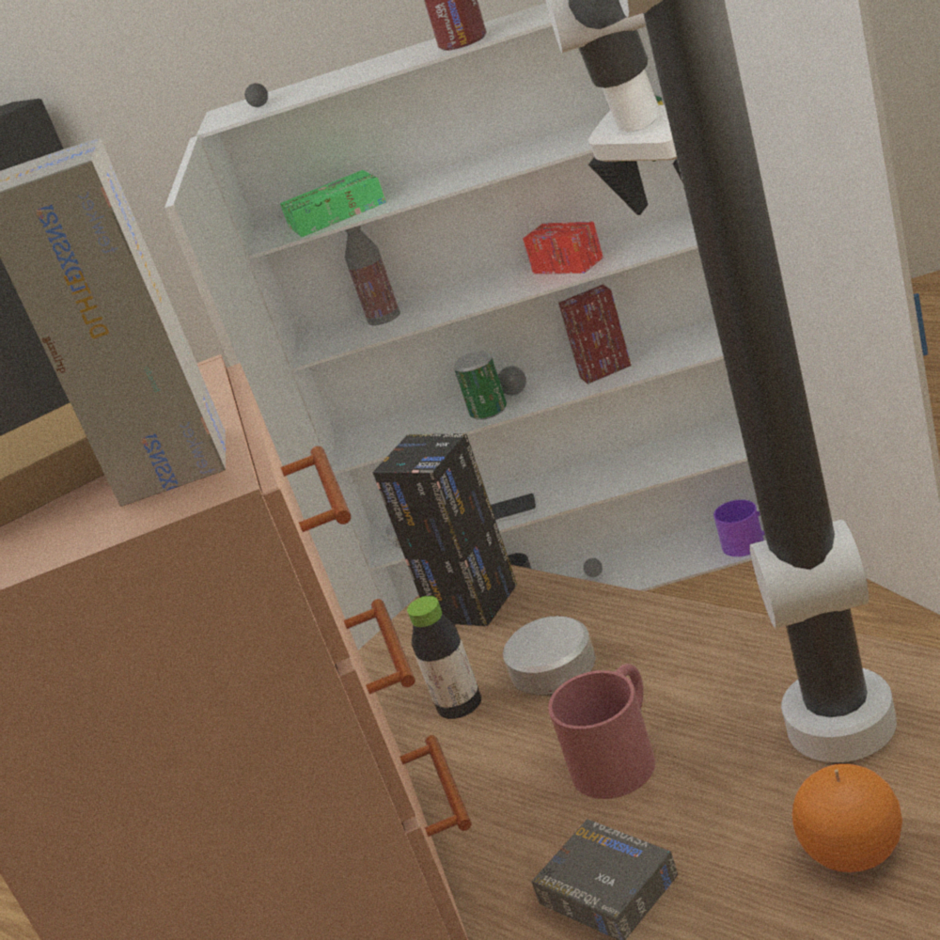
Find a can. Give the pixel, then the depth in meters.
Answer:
(548, 654), 1.321 meters

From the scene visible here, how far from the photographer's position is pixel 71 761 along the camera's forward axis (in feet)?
2.953

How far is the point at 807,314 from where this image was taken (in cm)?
235.9

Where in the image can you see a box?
[446,525]

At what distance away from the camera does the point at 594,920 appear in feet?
3.453

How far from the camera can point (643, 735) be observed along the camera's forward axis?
1.175 metres

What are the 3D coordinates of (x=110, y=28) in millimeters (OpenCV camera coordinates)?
(-829, -1017, 3224)

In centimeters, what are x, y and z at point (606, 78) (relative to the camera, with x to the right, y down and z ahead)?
(11.8, -33.9, 121.0)

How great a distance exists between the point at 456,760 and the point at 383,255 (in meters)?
1.480

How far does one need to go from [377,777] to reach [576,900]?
0.204m

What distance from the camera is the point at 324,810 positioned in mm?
965

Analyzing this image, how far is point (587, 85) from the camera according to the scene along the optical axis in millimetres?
2477

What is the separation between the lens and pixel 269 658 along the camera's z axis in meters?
0.906

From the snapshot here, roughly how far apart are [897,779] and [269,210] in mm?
1754

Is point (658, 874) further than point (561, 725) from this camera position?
No

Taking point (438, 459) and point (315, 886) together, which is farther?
point (438, 459)

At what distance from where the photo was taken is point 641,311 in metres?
2.679

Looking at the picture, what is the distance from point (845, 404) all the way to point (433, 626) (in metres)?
1.308

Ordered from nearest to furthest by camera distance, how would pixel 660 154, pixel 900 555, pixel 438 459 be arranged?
pixel 660 154
pixel 438 459
pixel 900 555
